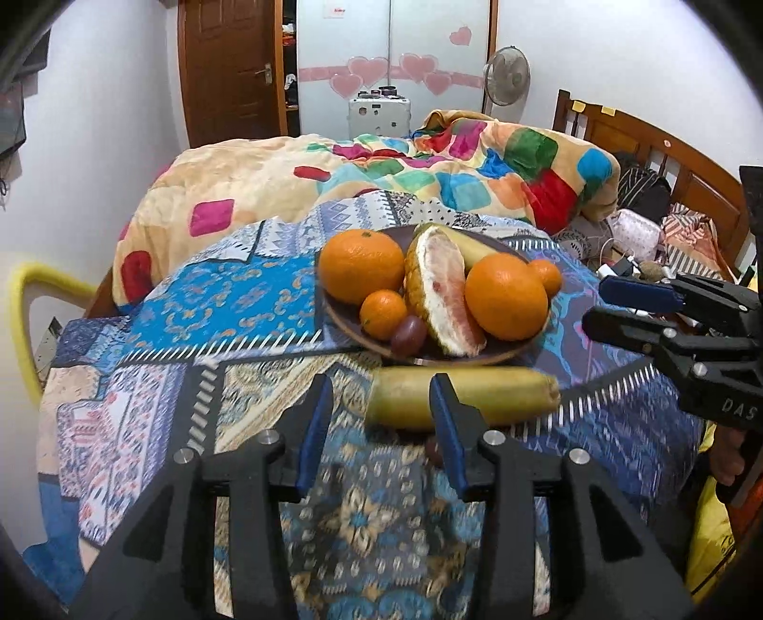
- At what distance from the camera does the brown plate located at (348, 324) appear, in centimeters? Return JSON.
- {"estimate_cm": 20.7}
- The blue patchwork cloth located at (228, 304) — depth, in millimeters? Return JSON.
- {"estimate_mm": 248}
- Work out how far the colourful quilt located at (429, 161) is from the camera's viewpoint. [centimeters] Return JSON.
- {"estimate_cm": 67.9}
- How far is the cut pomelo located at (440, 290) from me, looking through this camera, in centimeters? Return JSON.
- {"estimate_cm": 19.1}
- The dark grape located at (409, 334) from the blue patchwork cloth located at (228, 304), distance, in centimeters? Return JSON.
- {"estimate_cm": 17.7}
